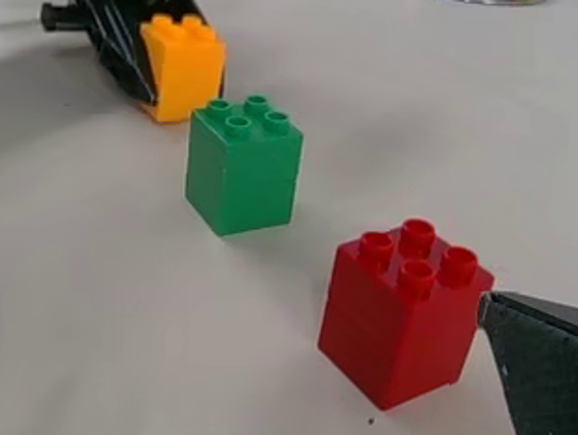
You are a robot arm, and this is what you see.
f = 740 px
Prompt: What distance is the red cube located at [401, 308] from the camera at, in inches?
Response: about 7.6 in

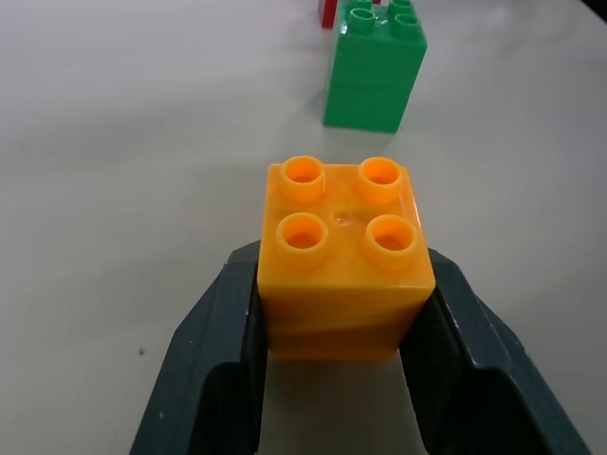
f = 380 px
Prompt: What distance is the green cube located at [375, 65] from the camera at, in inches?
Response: about 5.4 in

